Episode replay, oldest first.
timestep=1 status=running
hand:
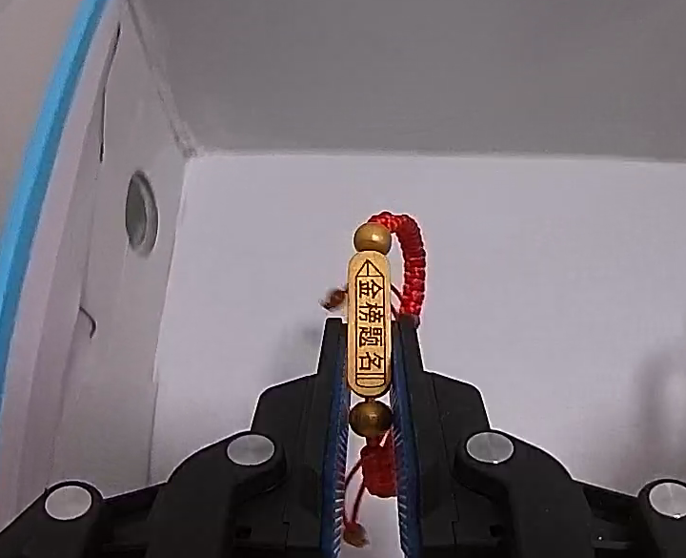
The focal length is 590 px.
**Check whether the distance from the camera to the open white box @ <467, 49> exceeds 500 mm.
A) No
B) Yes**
A)

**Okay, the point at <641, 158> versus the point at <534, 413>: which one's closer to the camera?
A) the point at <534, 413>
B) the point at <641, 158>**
A)

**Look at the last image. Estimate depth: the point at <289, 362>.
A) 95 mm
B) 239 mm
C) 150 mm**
B)

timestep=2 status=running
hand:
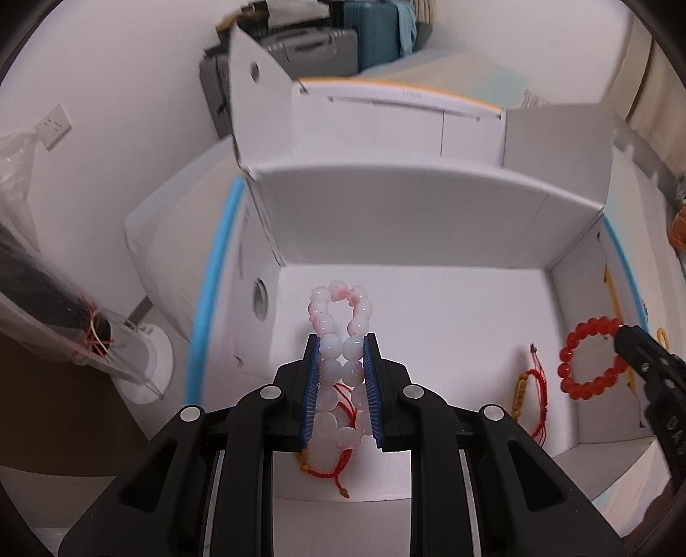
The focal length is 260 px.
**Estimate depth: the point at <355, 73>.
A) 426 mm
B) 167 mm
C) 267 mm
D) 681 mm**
D)

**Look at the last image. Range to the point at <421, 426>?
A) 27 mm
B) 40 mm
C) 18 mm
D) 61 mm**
D)

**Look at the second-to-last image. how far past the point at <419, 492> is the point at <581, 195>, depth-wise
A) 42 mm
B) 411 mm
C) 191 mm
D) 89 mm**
C)

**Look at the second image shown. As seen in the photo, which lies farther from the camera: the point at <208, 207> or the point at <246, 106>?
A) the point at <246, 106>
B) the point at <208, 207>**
B)

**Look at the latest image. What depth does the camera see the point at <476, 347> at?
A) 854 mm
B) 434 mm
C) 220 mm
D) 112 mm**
C)

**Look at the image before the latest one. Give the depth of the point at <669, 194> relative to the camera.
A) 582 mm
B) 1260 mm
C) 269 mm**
C)

